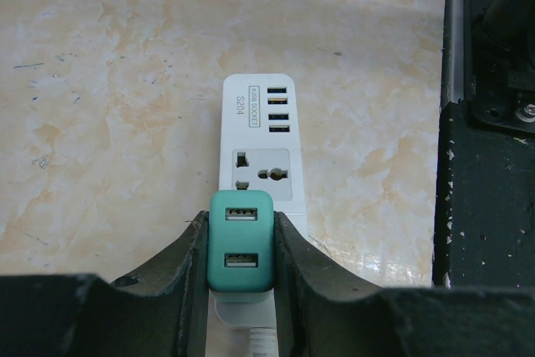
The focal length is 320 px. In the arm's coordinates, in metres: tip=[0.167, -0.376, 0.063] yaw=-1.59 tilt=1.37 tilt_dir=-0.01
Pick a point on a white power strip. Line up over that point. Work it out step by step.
White power strip: at (259, 152)
Spot straight below the gripper: (242, 220)
Error right in the image ≈ 0.009 m
Error up in the image ≈ 0.051 m
Image right, in the arm's axes = (cos(yaw), sin(yaw)) = (cos(-1.59), sin(-1.59)) = (-0.019, -1.000)
Image up, in the arm's axes = (-sin(yaw), cos(yaw)) = (1.000, -0.019)
Move = error right × image right + error up × image up = 0.009 × (-0.019, -1.000) + 0.051 × (1.000, -0.019) = (0.051, -0.010) m
Goal = tip + move = (0.167, -0.376) + (0.051, -0.010) = (0.218, -0.386) m
Length of the move = √(0.051² + (-0.010)²) = 0.052 m
Lined up to begin with (within 0.02 m)? 0.052 ≥ 0.02, so no
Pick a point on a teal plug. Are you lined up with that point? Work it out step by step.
Teal plug: at (240, 269)
Spot straight below the gripper: (242, 220)
Error right in the image ≈ 0.000 m
Error up in the image ≈ -0.028 m
Image right, in the arm's axes = (cos(yaw), sin(yaw)) = (cos(-1.59), sin(-1.59)) = (-0.019, -1.000)
Image up, in the arm's axes = (-sin(yaw), cos(yaw)) = (1.000, -0.019)
Move = error right × image right + error up × image up = 0.000 × (-0.019, -1.000) + (-0.028) × (1.000, -0.019) = (-0.028, 0.001) m
Goal = tip + move = (0.167, -0.376) + (-0.028, 0.001) = (0.139, -0.375) m
Length of the move = √((-0.028)² + 0.001²) = 0.028 m
Lined up (within 0.02 m)? 0.028 ≥ 0.02, so no
